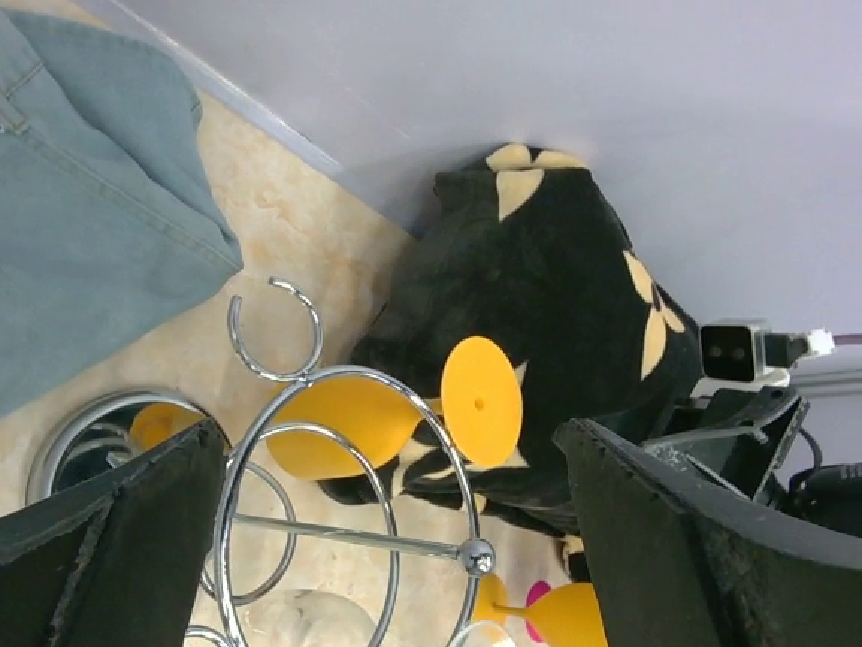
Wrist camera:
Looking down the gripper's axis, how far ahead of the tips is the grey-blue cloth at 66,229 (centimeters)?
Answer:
22.8 centimetres
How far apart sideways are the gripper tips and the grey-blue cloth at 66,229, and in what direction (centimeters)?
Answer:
Left by 21.8 centimetres
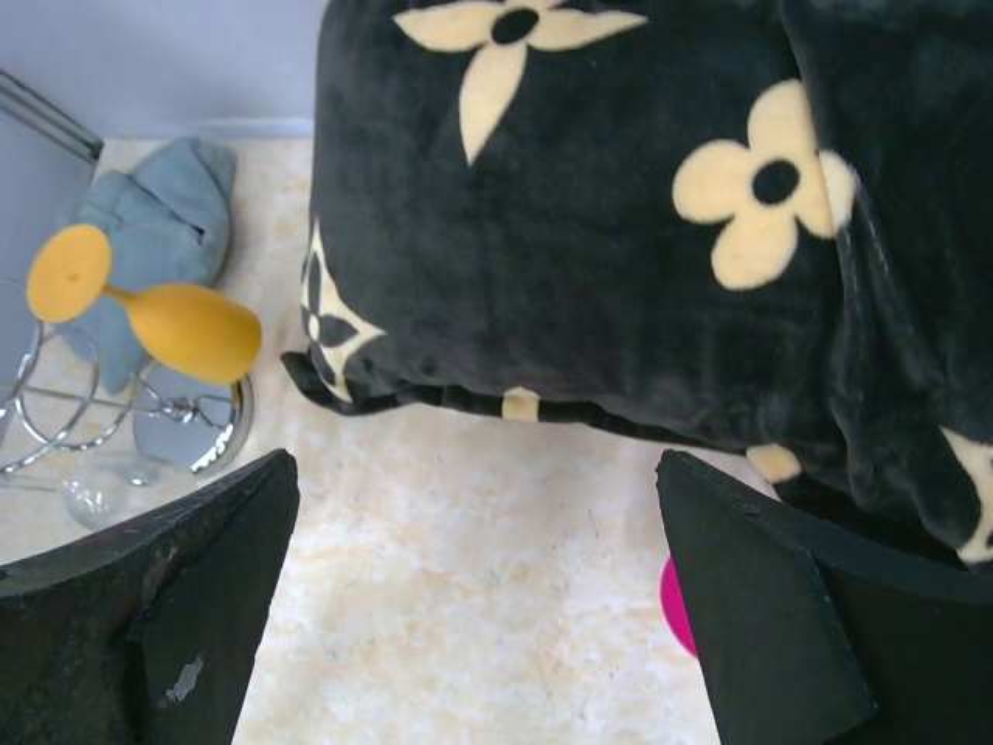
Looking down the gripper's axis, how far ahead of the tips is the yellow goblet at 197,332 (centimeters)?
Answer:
27.7 centimetres
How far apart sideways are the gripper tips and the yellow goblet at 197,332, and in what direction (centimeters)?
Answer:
Left by 24.7 centimetres
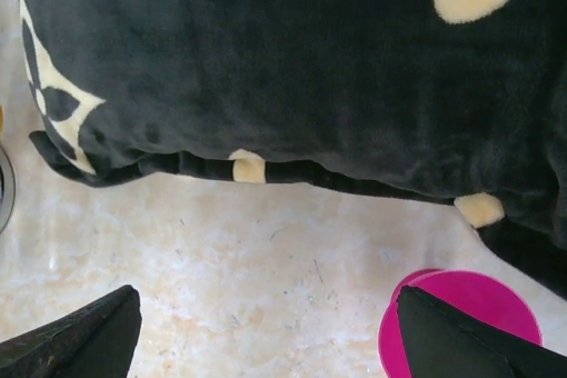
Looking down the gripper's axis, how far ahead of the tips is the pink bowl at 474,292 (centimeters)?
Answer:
4.8 centimetres
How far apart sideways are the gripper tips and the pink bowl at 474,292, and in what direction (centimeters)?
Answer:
Right by 10.9 centimetres
